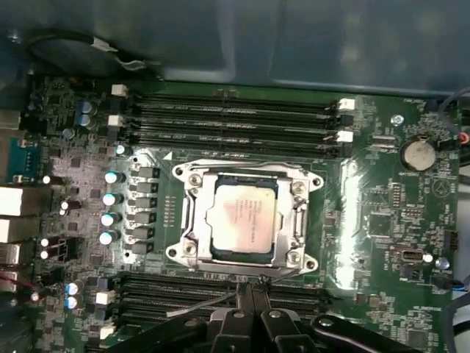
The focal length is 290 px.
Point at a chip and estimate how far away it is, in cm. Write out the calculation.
Pixel: (242, 215)
Edges: (207, 217), (274, 220)
Apparent span = sqrt((274 - 207)^2 + (220 - 217)^2) = 67 px
Real span ≈ 4.4 cm
Distance = focal length * real span / apparent span = 290 * 4.4 / 67 = 19.0 cm
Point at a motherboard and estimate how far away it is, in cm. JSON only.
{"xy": [173, 191], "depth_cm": 20.3}
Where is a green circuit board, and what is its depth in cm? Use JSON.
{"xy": [377, 211], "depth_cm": 19.8}
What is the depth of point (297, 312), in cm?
19.3
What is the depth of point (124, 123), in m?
0.19
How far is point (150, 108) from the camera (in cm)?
20.4
